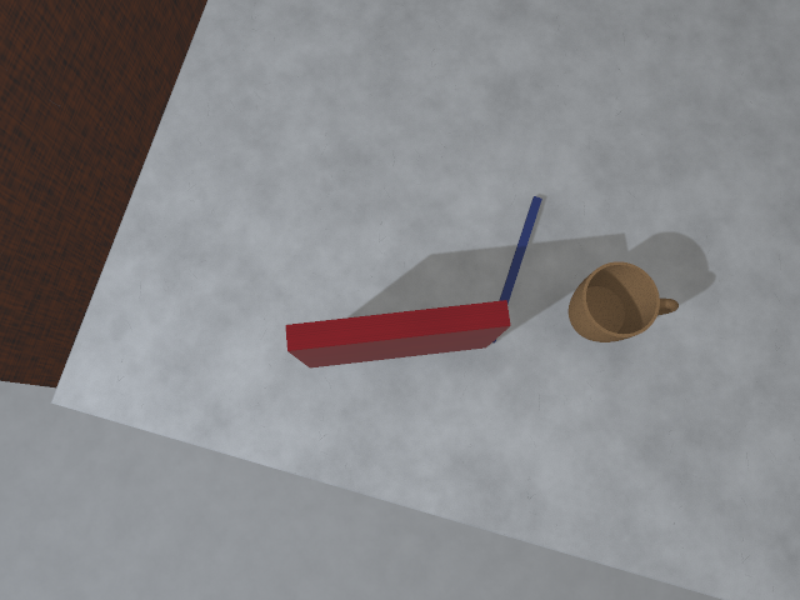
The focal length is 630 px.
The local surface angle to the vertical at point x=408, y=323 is 90 degrees.
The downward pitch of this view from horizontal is 78 degrees.
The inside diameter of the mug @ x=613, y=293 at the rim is 3 inches.
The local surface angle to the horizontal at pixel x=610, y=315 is 0 degrees.
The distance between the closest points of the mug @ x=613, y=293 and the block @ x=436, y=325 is 3 inches.
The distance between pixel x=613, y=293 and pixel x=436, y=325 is 10 inches.
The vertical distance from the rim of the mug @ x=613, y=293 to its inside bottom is 3 inches.
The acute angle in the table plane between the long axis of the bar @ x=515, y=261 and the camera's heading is 16 degrees.
